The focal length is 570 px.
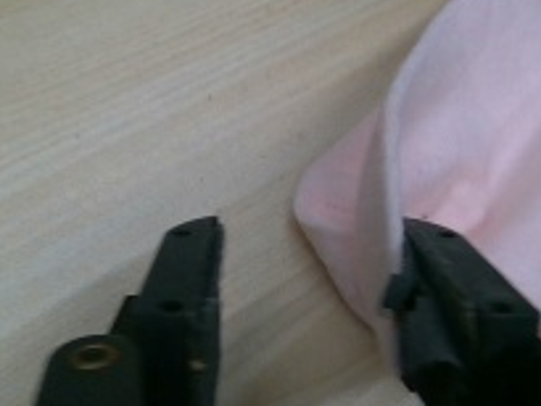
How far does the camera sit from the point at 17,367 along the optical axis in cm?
11.2

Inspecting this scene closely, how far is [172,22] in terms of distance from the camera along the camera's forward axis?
15.7 centimetres

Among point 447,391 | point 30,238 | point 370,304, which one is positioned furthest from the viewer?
point 30,238

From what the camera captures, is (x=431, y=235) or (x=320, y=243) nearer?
(x=431, y=235)

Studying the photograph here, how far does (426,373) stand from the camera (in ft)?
0.254

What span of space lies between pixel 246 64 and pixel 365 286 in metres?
0.077

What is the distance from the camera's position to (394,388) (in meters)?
0.124

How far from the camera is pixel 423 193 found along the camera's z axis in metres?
0.124

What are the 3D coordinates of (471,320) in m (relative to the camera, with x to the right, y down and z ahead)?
(0.026, 0.015, 0.073)

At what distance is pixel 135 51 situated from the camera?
0.151 meters

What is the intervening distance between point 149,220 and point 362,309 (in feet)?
0.171

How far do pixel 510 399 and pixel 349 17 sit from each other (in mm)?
125

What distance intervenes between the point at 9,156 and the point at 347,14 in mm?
101

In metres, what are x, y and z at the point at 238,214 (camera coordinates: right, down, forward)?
(-0.008, 0.003, 0.135)

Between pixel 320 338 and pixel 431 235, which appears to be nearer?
pixel 431 235

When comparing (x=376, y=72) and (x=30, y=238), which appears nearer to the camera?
(x=30, y=238)

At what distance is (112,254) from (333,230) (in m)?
0.049

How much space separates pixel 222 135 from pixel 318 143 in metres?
0.024

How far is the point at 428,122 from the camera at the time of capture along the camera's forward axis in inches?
5.11

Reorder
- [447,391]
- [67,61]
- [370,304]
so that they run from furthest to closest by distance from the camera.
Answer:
[67,61] → [370,304] → [447,391]

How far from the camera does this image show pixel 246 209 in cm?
13.7

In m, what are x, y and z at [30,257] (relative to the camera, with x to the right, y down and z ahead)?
(-0.052, 0.012, 0.122)

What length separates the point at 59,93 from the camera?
5.56 inches
